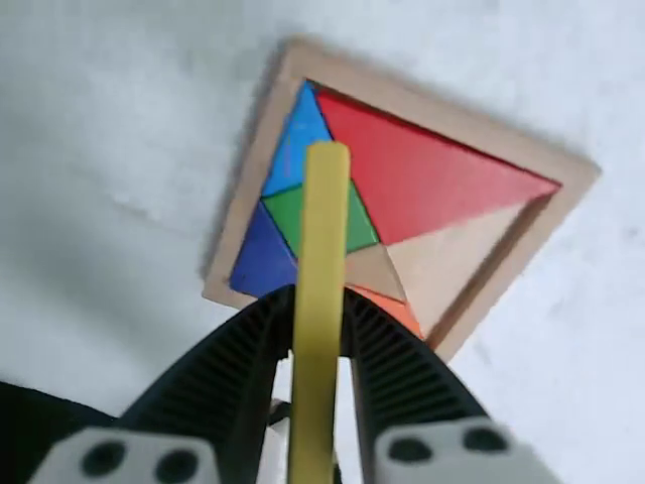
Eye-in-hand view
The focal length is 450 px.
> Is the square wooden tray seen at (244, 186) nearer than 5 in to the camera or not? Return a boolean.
false
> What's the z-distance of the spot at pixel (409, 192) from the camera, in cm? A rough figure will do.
about 17 cm
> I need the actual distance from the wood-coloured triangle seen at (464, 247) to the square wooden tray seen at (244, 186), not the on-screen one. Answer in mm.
about 92 mm
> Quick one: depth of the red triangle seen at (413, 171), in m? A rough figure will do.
about 0.16 m
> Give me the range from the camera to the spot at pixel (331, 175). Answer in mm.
about 112 mm
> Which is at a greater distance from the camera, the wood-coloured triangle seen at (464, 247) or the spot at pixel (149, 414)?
the wood-coloured triangle seen at (464, 247)
